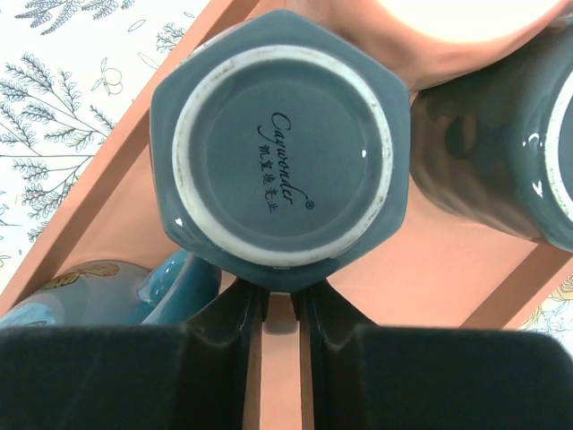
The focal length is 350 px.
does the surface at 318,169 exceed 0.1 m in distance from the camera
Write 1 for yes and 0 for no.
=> 0
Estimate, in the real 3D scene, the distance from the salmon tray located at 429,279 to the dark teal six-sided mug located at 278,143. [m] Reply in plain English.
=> The distance of the salmon tray located at 429,279 from the dark teal six-sided mug located at 278,143 is about 0.167 m.
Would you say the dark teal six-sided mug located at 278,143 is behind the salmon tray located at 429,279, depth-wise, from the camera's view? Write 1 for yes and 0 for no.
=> 0
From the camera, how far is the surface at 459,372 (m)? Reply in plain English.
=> The surface at 459,372 sits 0.031 m from the camera.
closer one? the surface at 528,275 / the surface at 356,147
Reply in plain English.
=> Comparing how far the surface at 528,275 and the surface at 356,147 are from the camera, the nearer is the surface at 356,147.
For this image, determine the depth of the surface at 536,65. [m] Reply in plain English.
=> The surface at 536,65 appears at a camera distance of 0.106 m.
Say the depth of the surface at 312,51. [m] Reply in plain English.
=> The range from the camera to the surface at 312,51 is 0.071 m.
